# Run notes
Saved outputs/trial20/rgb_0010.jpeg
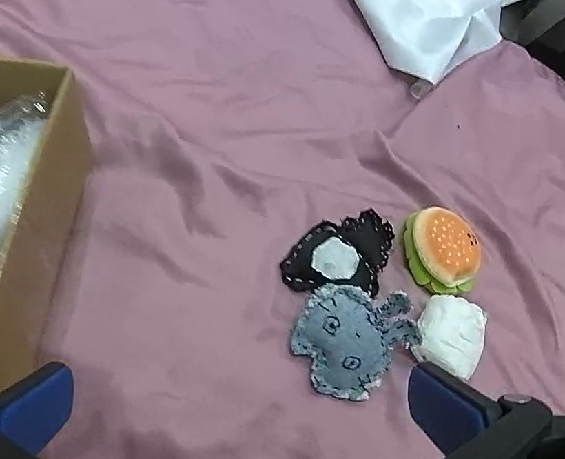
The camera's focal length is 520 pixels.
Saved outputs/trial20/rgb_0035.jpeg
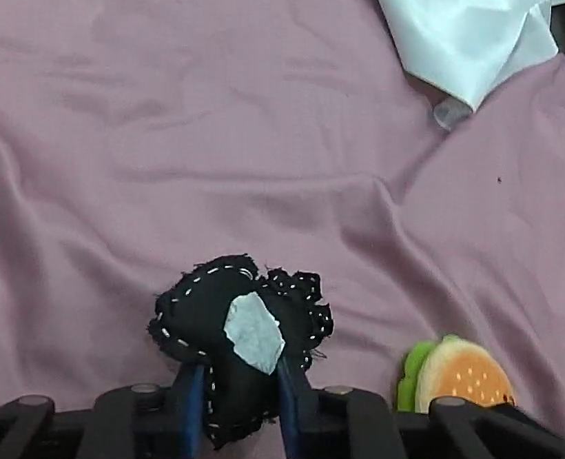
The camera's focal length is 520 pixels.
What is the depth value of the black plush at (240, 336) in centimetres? 13.9 cm
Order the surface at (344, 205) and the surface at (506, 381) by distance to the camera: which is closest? the surface at (506, 381)
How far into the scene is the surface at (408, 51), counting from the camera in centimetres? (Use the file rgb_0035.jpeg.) 26.7 cm
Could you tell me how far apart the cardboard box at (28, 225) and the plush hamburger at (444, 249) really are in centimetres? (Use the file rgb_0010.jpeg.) 23.5 cm
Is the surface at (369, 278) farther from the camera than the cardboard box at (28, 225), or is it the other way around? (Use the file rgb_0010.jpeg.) the surface at (369, 278)
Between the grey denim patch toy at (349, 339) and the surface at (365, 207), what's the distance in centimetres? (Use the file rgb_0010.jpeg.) 10.3 cm
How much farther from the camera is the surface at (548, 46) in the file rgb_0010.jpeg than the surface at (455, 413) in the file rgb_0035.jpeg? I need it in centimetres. 80.6 cm
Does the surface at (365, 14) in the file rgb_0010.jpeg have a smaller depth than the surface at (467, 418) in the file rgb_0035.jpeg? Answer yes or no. no
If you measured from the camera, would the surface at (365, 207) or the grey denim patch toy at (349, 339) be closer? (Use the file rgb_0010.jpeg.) the grey denim patch toy at (349, 339)
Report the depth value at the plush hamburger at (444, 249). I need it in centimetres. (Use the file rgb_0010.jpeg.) 30.8 cm
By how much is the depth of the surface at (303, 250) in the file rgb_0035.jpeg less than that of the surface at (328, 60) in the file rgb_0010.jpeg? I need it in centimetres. 20.3 cm
